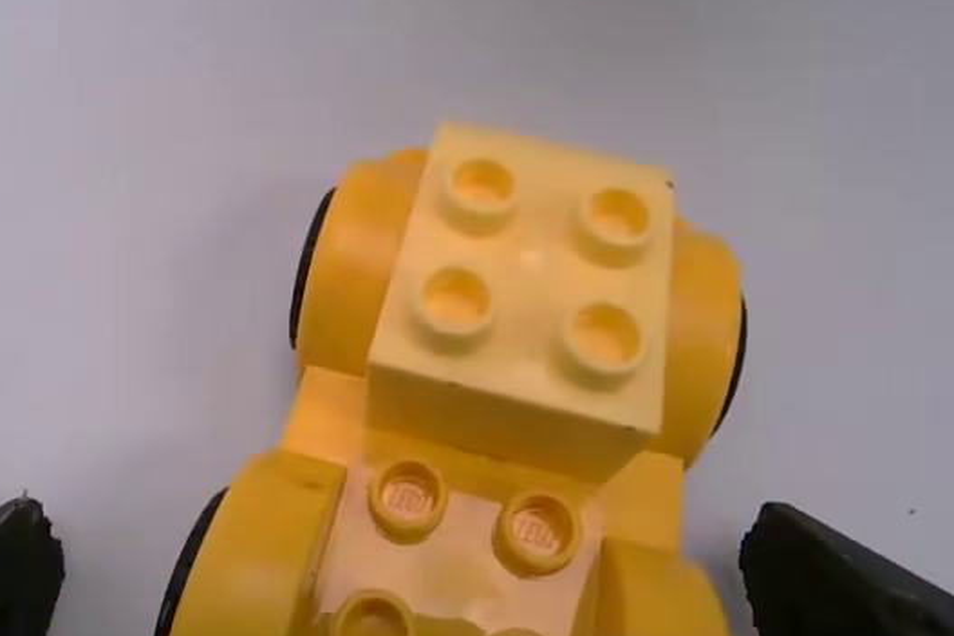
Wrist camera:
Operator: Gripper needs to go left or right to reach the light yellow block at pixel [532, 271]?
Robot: right
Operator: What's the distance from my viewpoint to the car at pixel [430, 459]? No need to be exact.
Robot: 9 cm
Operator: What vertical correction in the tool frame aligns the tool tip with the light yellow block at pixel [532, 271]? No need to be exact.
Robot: 4 cm up
